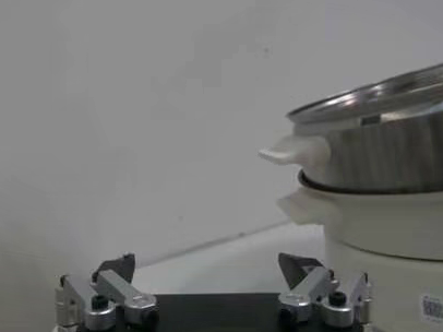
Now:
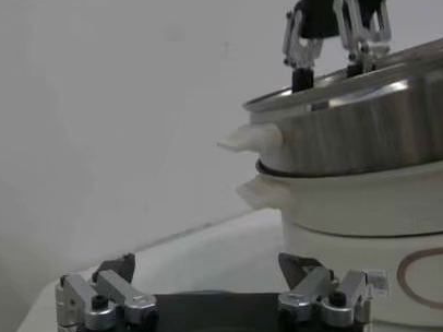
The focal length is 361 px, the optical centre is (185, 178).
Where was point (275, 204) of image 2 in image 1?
[319, 220]
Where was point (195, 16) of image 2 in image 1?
[235, 24]
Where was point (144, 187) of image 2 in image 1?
[179, 194]
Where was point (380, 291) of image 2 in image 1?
[436, 319]
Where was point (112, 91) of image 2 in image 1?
[151, 98]
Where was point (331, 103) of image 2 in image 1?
[384, 117]
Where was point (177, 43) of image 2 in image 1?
[216, 50]
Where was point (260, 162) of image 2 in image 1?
[303, 174]
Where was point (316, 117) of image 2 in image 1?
[367, 131]
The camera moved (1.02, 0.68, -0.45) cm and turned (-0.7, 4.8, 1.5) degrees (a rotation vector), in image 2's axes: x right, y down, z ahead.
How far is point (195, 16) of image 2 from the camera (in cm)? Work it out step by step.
In image 1: (235, 24)
Lens distortion: small
Corrected for the turn = (235, 24) rotated by (0.7, -4.8, -1.5) degrees = (201, 19)
Shift in x = 201 - 195 = 6 px, too small to triangulate
Estimated depth ≈ 65.0 cm
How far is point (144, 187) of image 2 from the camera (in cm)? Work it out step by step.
In image 1: (179, 194)
Lens distortion: small
Corrected for the turn = (179, 194) rotated by (0.7, -4.8, -1.5) degrees = (149, 190)
Shift in x = 149 - 144 = 5 px, too small to triangulate
Estimated depth ≈ 69.1 cm
